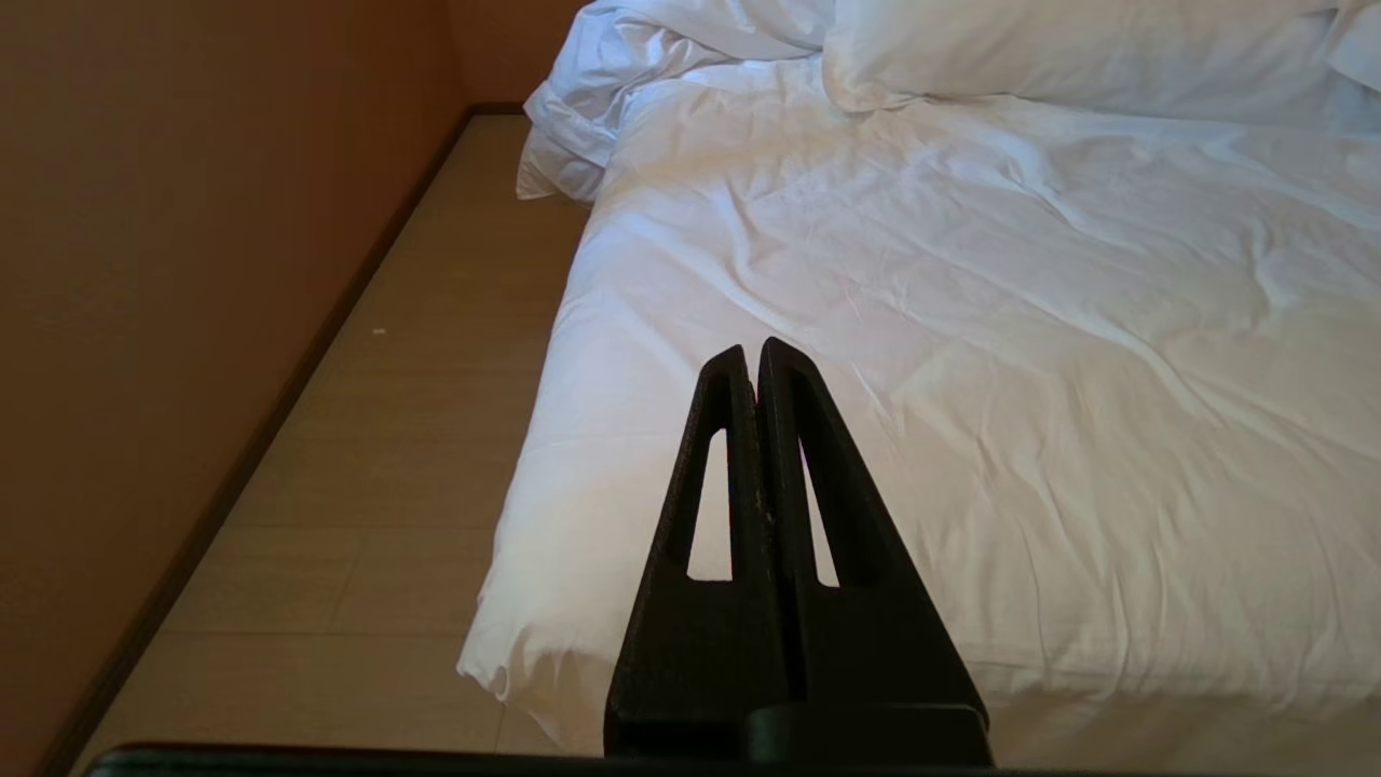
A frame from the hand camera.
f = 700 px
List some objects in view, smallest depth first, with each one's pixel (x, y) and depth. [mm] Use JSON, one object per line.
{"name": "white duvet", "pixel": [1110, 385], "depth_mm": 587}
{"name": "white pillow", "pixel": [1247, 60], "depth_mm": 921}

